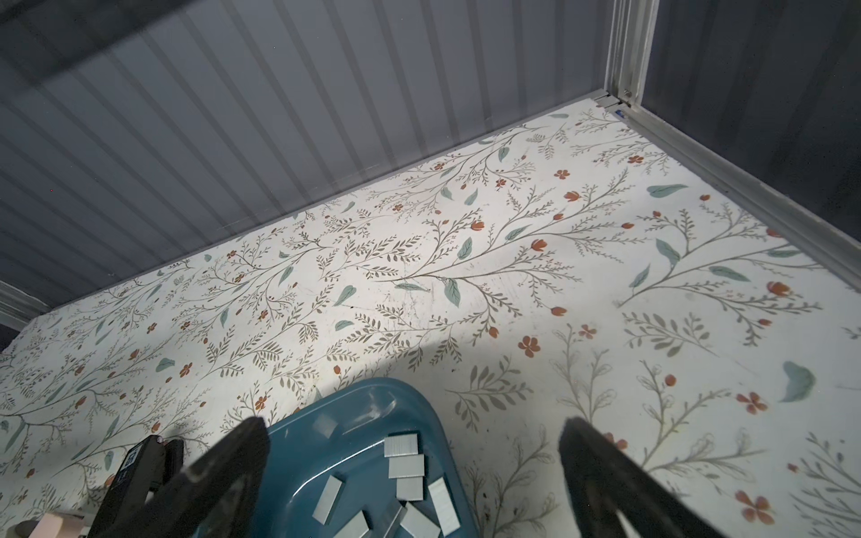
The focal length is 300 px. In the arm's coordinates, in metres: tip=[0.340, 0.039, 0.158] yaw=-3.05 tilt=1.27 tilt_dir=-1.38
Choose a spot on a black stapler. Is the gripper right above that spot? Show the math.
Black stapler: at (135, 470)
Spot straight below the gripper: (464, 489)
Offset right in the picture ≈ -0.286 m
Offset up in the picture ≈ 0.036 m
Picture right, in the arm's axes = (cos(yaw), sin(yaw)) = (cos(-3.05), sin(-3.05)) = (-0.996, -0.091)
Picture up, in the arm's axes = (-sin(yaw), cos(yaw)) = (0.091, -0.996)
Move = offset right × picture right + offset up × picture up = -0.286 × (-0.996, -0.091) + 0.036 × (0.091, -0.996) = (0.288, -0.010) m
Target = tip + move = (0.340, 0.039) + (0.288, -0.010) = (0.628, 0.029) m
Distance to move = √(0.288² + (-0.010)²) = 0.288 m
Lined up (within 0.02 m)? 0.288 ≥ 0.02, so no
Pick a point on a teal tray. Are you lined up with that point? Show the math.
Teal tray: at (372, 386)
Spot straight below the gripper: (464, 489)
Offset right in the picture ≈ -0.055 m
Offset up in the picture ≈ 0.057 m
Picture right, in the arm's axes = (cos(yaw), sin(yaw)) = (cos(-3.05), sin(-3.05)) = (-0.996, -0.091)
Picture up, in the arm's axes = (-sin(yaw), cos(yaw)) = (0.091, -0.996)
Move = offset right × picture right + offset up × picture up = -0.055 × (-0.996, -0.091) + 0.057 × (0.091, -0.996) = (0.060, -0.052) m
Target = tip + move = (0.340, 0.039) + (0.060, -0.052) = (0.400, -0.013) m
Distance to move = √(0.060² + (-0.052)²) = 0.079 m
Lined up (within 0.02 m)? 0.079 ≥ 0.02, so no
